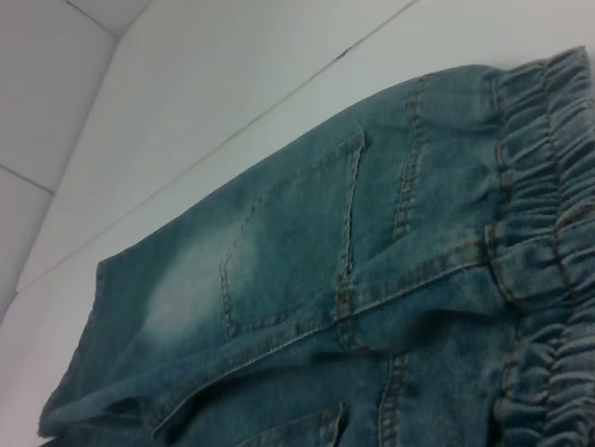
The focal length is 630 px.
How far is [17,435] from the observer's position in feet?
2.127

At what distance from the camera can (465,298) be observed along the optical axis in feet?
0.758

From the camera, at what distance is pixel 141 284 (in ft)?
1.791

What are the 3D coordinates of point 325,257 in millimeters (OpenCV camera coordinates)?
(15, 18, 337)

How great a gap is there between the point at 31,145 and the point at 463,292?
97.3 cm

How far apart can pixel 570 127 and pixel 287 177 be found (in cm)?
20.4

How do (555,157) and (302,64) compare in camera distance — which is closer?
(555,157)

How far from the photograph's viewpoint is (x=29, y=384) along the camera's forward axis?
0.693m

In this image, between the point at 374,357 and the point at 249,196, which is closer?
the point at 374,357

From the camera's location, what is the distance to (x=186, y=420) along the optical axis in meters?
0.372

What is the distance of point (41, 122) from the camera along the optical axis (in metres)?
1.074

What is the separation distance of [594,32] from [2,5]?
106.0 centimetres

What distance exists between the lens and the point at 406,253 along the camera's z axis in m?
0.252

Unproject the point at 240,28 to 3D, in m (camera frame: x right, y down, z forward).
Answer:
(-0.063, -0.215, 0.698)

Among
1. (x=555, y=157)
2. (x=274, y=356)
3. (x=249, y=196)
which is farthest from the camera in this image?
(x=249, y=196)

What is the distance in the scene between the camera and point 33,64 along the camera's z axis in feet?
3.591

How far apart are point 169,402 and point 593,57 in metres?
0.284

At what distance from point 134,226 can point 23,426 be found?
23.2 cm

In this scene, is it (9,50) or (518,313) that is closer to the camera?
(518,313)

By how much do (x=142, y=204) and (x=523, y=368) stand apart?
1.735 ft

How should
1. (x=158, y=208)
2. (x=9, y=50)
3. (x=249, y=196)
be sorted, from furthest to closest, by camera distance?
(x=9, y=50), (x=158, y=208), (x=249, y=196)

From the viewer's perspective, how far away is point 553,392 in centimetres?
20.3

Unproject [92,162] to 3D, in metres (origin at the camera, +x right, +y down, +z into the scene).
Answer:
(-0.310, -0.092, 0.956)
